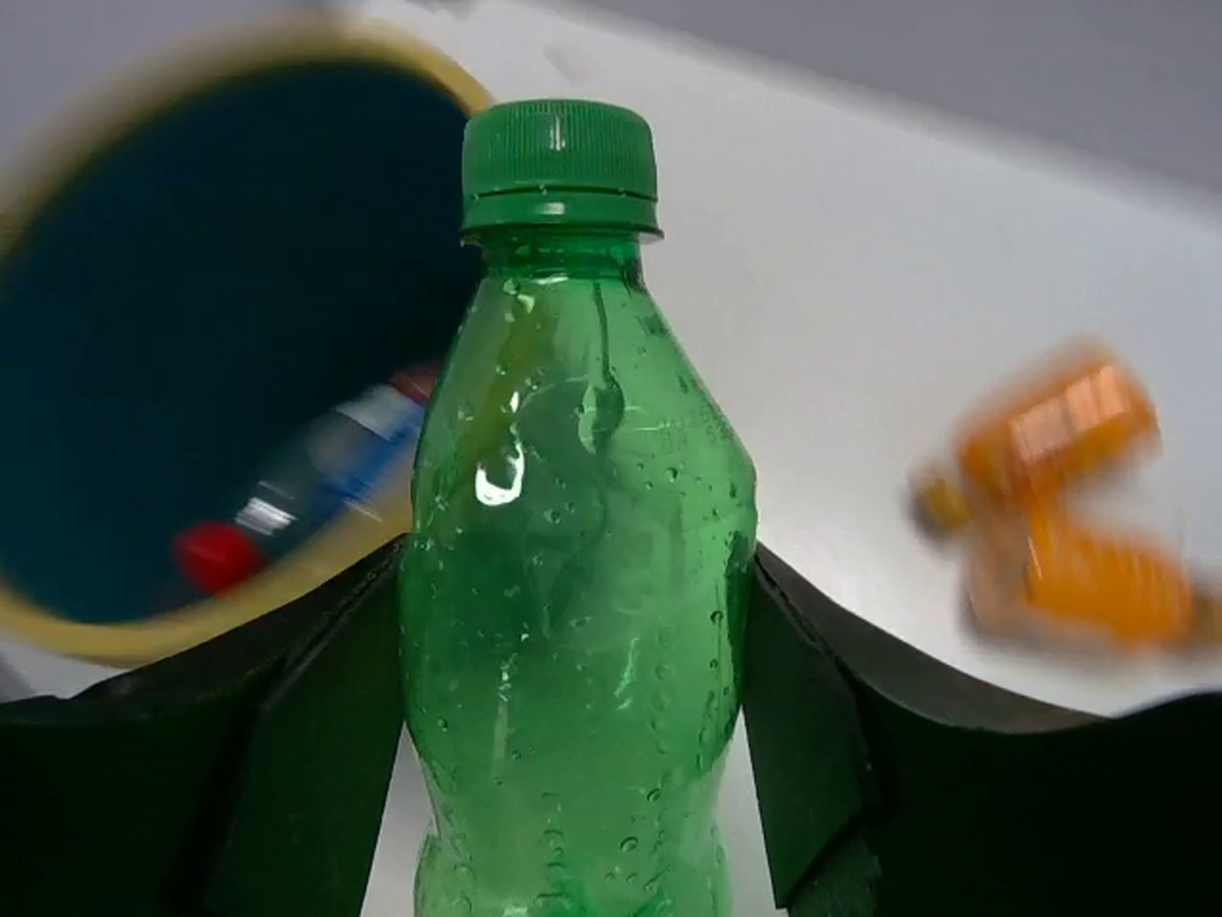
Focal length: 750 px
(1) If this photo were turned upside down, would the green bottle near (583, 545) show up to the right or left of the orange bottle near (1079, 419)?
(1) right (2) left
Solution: 1
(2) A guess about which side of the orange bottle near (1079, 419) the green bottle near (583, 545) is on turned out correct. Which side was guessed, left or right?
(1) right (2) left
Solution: 2
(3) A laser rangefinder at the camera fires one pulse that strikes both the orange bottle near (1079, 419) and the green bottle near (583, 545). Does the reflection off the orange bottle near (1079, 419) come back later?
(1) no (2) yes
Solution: 2
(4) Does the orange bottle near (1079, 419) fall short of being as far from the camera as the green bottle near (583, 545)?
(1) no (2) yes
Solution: 1
